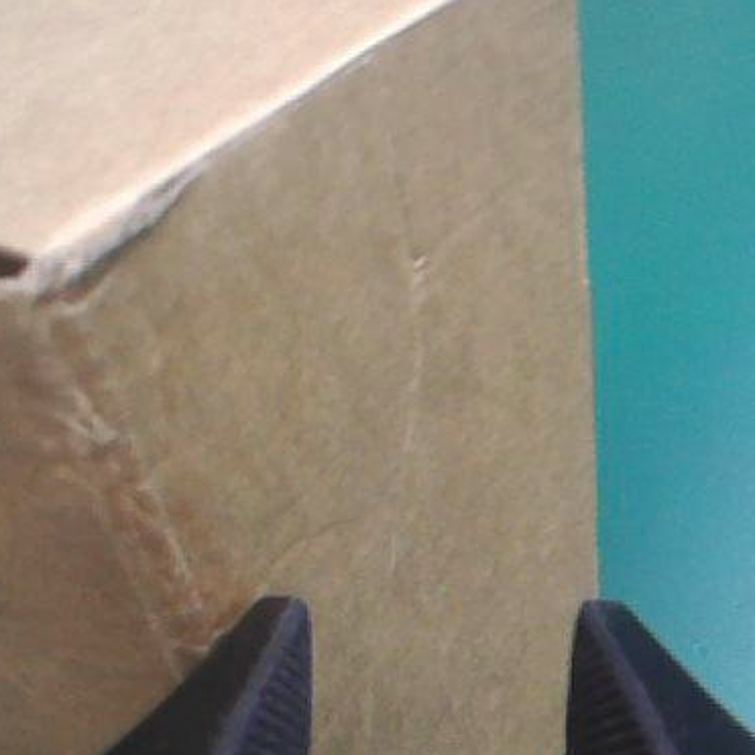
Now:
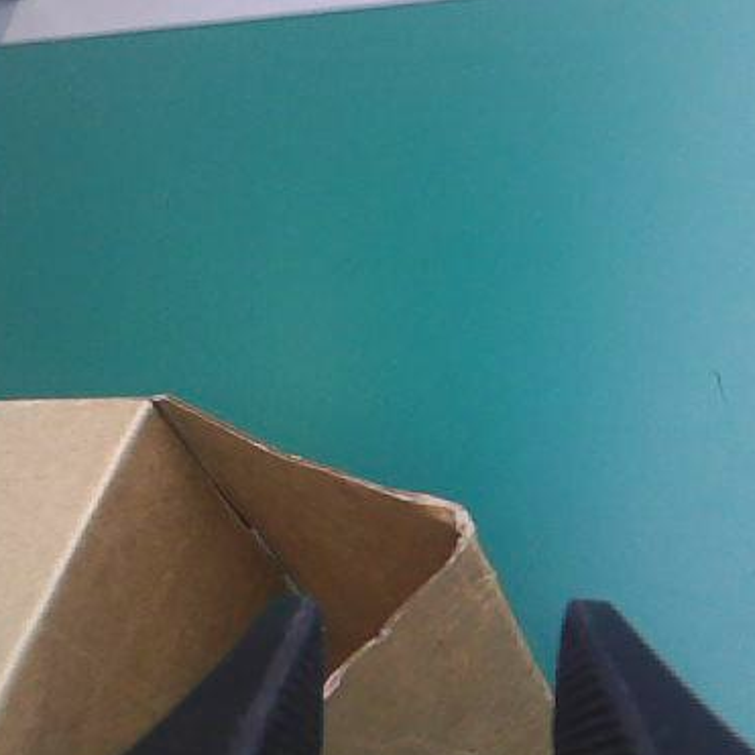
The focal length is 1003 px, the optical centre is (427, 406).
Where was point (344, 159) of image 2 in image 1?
out of view
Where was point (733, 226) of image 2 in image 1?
out of view
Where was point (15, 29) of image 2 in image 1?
out of view
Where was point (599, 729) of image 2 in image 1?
on the gripper
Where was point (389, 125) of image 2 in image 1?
out of view
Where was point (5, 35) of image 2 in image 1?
out of view
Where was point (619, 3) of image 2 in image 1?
out of view
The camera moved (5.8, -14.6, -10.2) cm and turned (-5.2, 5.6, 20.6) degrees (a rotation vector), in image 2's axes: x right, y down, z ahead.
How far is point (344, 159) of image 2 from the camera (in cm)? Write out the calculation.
In image 1: out of view, so can't triangulate
Depth ~ 52.8 cm
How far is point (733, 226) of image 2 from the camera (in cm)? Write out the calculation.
In image 1: out of view, so can't triangulate
Depth ~ 43.0 cm
